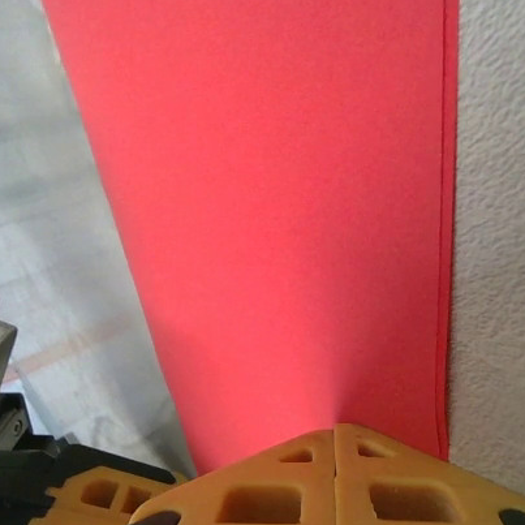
**Question:** The red paper near (266, 99) closer than 10 cm to the fingertips? True or false?
**Answer:** True

